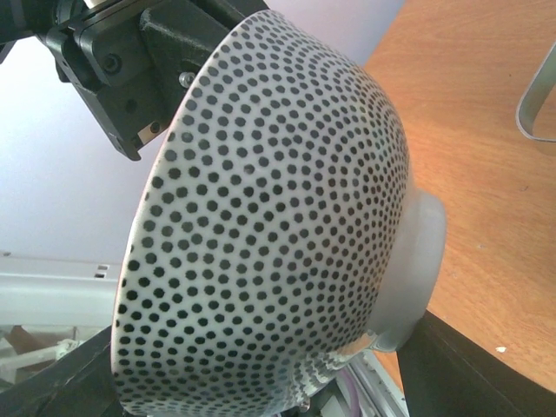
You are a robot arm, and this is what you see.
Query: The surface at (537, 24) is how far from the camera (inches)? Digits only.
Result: 12.4
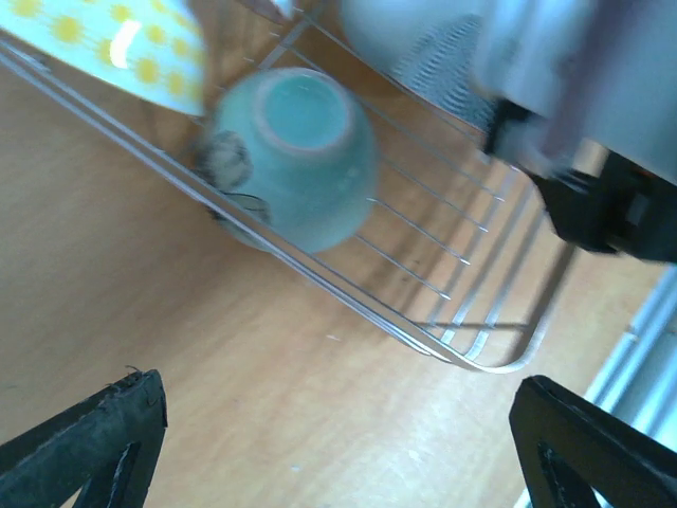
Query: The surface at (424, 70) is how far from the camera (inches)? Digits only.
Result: 7.7
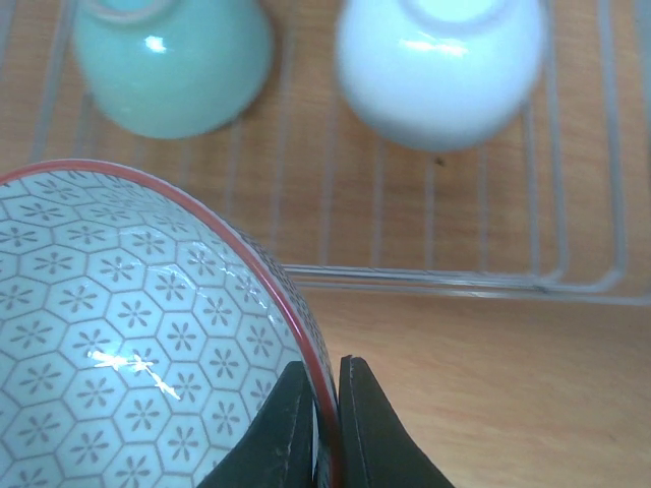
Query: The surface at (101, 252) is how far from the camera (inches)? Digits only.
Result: 4.8
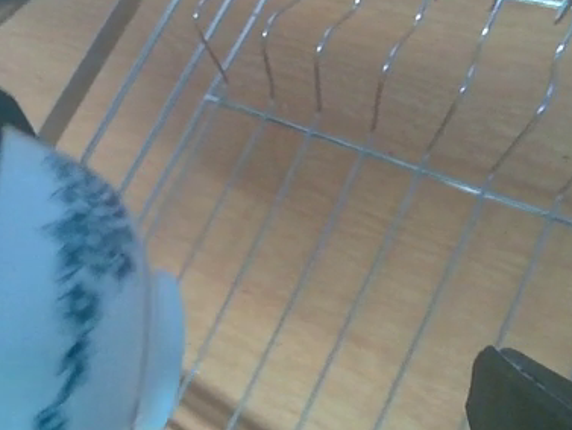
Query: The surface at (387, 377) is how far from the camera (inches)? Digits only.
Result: 11.9
